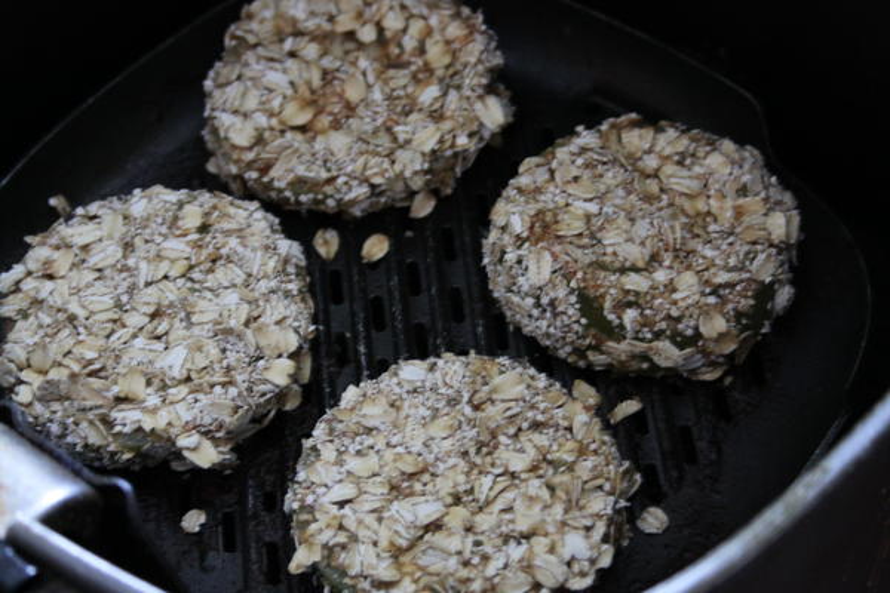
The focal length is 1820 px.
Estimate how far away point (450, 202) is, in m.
0.47
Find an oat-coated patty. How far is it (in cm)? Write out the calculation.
Location: (644, 248)
Endpoints: (484, 242), (792, 254)
Size in the image = √((792 − 484)² + (254 − 242)²) = 308 px
Real size ≈ 7.3 cm
Depth = focal length × real size ÷ size in the image = 1820 × 7.3 ÷ 308 = 43.1 cm
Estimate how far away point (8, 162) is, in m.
0.47
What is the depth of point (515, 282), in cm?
42.9
